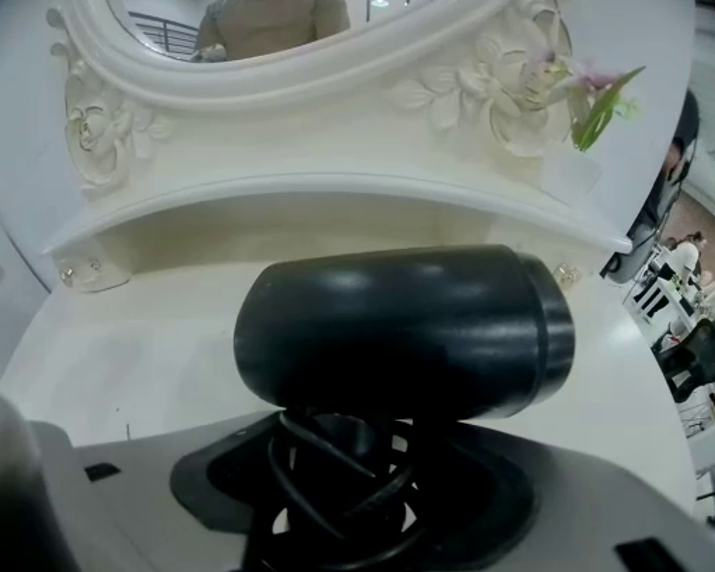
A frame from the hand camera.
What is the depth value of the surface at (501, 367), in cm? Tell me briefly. Along the camera's viewing axis, the surface at (501, 367) is 6.2 cm out.
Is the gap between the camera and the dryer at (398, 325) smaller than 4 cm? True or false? False.
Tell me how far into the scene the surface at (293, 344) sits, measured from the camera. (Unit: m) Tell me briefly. Along the camera's viewing axis, the surface at (293, 344) is 0.075 m out.
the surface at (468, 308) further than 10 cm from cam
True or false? False.
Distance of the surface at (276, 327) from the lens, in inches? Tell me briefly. The range from the camera to the surface at (276, 327) is 3.0 in.
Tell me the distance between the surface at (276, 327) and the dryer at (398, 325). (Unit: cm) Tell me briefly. The Euclidean distance from the surface at (276, 327) to the dryer at (398, 325) measures 4.6 cm.
